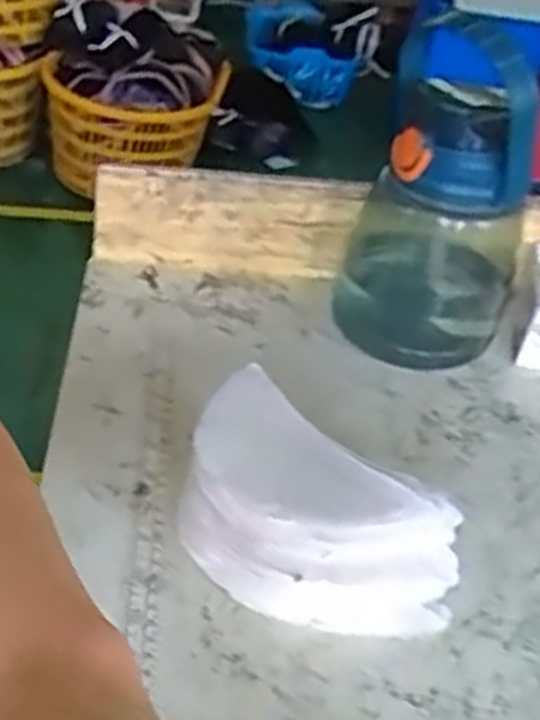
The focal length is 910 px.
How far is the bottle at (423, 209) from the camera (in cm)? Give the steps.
Endpoints: (496, 20), (397, 364)
Physical size ≈ 24.2 cm
Apparent size = √((496 - 397)² + (364 - 20)²) = 358 px
Distance = focal length × physical size / apparent size = 910 × 24.2 / 358 = 61.5 cm
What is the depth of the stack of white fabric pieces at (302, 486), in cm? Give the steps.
Endpoints: (192, 435), (449, 618)
Physical size ≈ 16.8 cm
Apparent size = √((449 - 192)² + (618 - 435)²) = 315 px
Distance = focal length × physical size / apparent size = 910 × 16.8 / 315 = 48.5 cm
